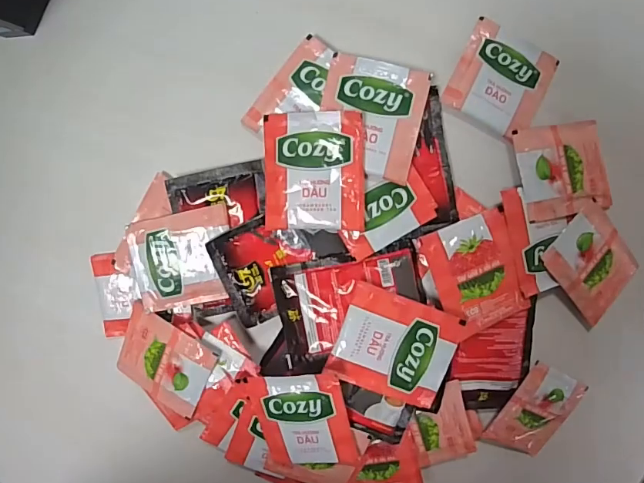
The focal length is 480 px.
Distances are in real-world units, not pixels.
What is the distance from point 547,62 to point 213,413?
356 mm

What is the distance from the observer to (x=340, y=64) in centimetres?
29.6

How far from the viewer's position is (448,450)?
0.33m

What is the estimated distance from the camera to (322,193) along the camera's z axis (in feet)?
0.99

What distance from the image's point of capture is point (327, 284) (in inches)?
12.19

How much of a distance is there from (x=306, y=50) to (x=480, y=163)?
145 mm

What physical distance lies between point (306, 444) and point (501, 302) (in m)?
0.17

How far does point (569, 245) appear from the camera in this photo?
31.0cm

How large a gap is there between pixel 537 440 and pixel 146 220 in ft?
1.14

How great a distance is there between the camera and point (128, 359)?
33.2 cm

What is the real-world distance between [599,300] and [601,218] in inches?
2.46

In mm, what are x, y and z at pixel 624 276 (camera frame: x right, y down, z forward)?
(236, 21, 316)

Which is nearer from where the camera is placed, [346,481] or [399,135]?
[399,135]

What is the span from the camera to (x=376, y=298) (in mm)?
300

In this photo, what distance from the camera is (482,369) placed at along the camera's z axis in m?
0.33

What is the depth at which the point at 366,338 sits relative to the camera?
29.8 centimetres

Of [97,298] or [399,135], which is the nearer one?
[399,135]

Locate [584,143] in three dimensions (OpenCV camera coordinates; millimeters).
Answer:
(189, -76, 303)

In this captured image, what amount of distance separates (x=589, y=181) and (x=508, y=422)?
192mm

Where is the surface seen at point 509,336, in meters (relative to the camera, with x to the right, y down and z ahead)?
(0.136, 0.066, 0.319)
